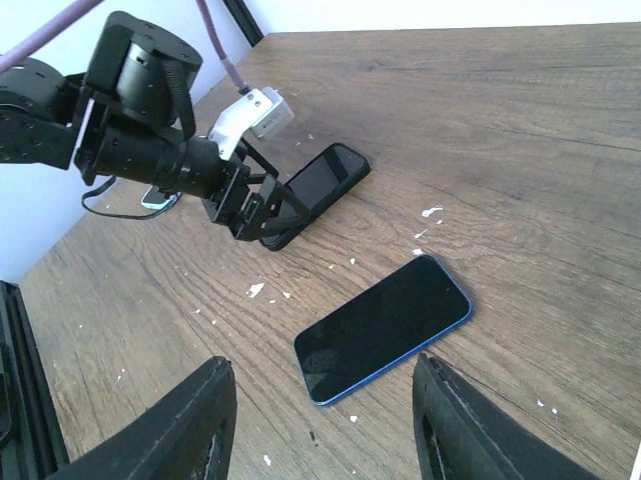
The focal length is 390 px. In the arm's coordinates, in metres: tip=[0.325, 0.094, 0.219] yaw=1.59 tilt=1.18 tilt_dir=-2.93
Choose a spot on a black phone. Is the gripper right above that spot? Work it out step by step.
Black phone: pixel (328, 177)
Where the gripper would land: below the picture
Gap right in the picture: about -0.081 m
Gap up in the picture: about 0.312 m
Picture right, in the arm's axes = (cos(yaw), sin(yaw)) = (cos(1.59), sin(1.59)) = (-0.019, 1.000)
Picture up, in the arm's axes = (-sin(yaw), cos(yaw)) = (-1.000, -0.019)
Move = gap right * picture right + gap up * picture up = -0.081 * (-0.019, 1.000) + 0.312 * (-1.000, -0.019) = (-0.310, -0.087) m
New position = tip + move = (0.325, 0.094) + (-0.310, -0.087) = (0.015, 0.007) m
Length of the move = sqrt((-0.310)^2 + (-0.087)^2) = 0.322 m
Lined up (within 0.02 m)? 0.322 >= 0.02, so no
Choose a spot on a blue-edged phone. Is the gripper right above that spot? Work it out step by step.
Blue-edged phone: pixel (417, 304)
Where the gripper would land: below the picture
Gap right in the picture: about -0.007 m
Gap up in the picture: about 0.128 m
Picture right, in the arm's axes = (cos(yaw), sin(yaw)) = (cos(1.59), sin(1.59)) = (-0.019, 1.000)
Picture up, in the arm's axes = (-sin(yaw), cos(yaw)) = (-1.000, -0.019)
Move = gap right * picture right + gap up * picture up = -0.007 * (-0.019, 1.000) + 0.128 * (-1.000, -0.019) = (-0.128, -0.009) m
New position = tip + move = (0.325, 0.094) + (-0.128, -0.009) = (0.197, 0.085) m
Length of the move = sqrt((-0.128)^2 + (-0.009)^2) = 0.128 m
Lined up (within 0.02 m)? 0.128 >= 0.02, so no
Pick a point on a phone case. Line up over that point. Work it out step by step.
Phone case: pixel (287, 235)
Where the gripper would land: below the picture
Gap right in the picture: about -0.131 m
Gap up in the picture: about 0.245 m
Picture right, in the arm's axes = (cos(yaw), sin(yaw)) = (cos(1.59), sin(1.59)) = (-0.019, 1.000)
Picture up, in the arm's axes = (-sin(yaw), cos(yaw)) = (-1.000, -0.019)
Move = gap right * picture right + gap up * picture up = -0.131 * (-0.019, 1.000) + 0.245 * (-1.000, -0.019) = (-0.243, -0.136) m
New position = tip + move = (0.325, 0.094) + (-0.243, -0.136) = (0.082, -0.042) m
Length of the move = sqrt((-0.243)^2 + (-0.136)^2) = 0.278 m
Lined up already (within 0.02 m)? 0.278 >= 0.02, so no
